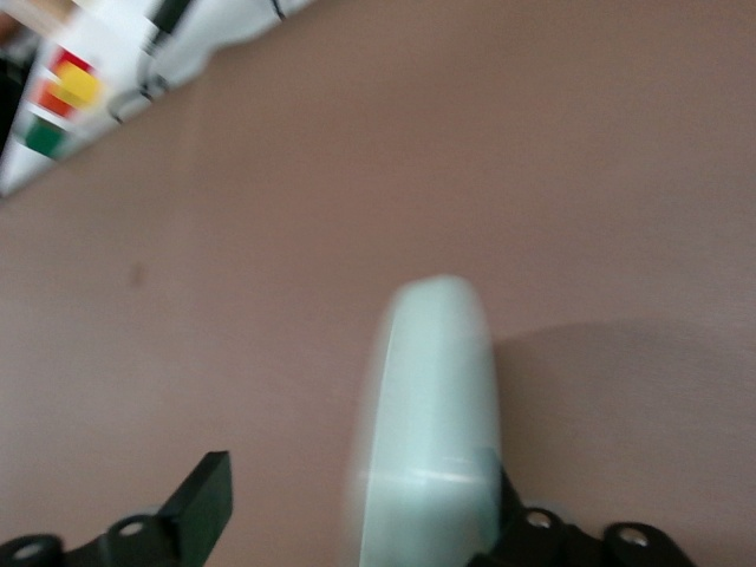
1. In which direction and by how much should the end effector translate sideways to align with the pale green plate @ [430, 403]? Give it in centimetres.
right: 4cm
